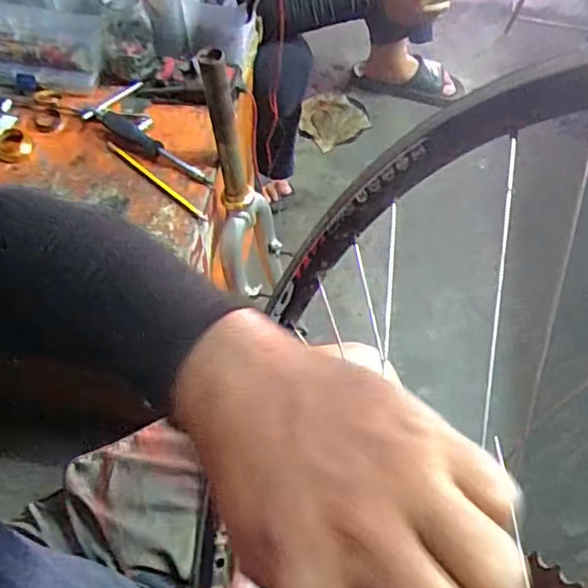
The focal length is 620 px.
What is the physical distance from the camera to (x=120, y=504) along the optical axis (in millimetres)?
501

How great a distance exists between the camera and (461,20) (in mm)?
1747

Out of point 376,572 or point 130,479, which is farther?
point 130,479

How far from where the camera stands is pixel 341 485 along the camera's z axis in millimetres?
206

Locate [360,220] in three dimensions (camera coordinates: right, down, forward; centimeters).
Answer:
(4.4, -4.8, 40.8)

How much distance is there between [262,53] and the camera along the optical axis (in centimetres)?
89.8

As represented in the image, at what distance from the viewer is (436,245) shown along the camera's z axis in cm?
122.7

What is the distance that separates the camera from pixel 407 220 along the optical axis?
1.204m

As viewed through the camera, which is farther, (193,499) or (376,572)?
(193,499)

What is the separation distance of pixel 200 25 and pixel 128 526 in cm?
63.2

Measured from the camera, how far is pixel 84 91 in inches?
31.83

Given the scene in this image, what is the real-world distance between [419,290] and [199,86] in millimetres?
679

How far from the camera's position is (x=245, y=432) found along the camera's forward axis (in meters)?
0.235

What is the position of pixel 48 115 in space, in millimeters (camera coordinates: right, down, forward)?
(-314, -228, 791)

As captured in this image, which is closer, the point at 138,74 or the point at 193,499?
the point at 193,499

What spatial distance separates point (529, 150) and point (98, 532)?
37.76 inches

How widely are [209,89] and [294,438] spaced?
1.801 feet

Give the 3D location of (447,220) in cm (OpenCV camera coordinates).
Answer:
(29.3, -14.0, 118.3)

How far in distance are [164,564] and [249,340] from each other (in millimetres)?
316

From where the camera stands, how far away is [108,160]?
76.4 cm

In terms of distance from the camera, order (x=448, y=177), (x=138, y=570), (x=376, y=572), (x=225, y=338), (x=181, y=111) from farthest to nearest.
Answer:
(x=448, y=177)
(x=181, y=111)
(x=138, y=570)
(x=225, y=338)
(x=376, y=572)

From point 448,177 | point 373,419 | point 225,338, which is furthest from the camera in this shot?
point 448,177

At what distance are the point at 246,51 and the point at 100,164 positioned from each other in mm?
258
